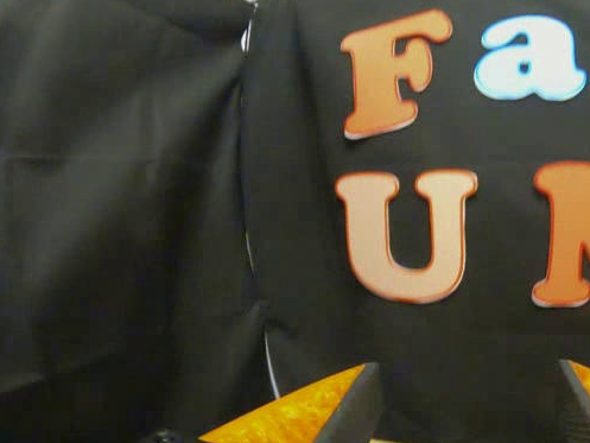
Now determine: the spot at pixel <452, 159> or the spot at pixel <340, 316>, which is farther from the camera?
The spot at pixel <340, 316>
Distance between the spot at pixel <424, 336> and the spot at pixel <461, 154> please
48.7 cm
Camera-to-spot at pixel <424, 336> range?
82.0 cm
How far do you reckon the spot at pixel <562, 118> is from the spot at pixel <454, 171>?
27.0 cm
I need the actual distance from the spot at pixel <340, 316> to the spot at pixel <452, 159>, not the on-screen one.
54.7 cm
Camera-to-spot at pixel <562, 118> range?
59.5 cm
